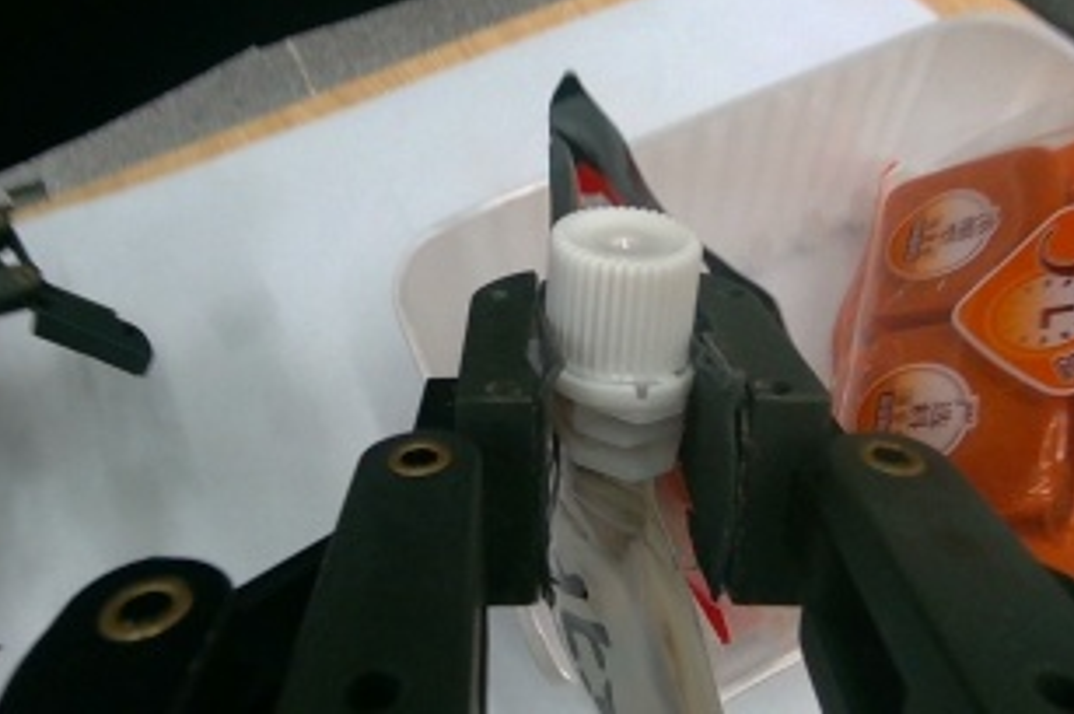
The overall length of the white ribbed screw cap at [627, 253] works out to 1.0 in.
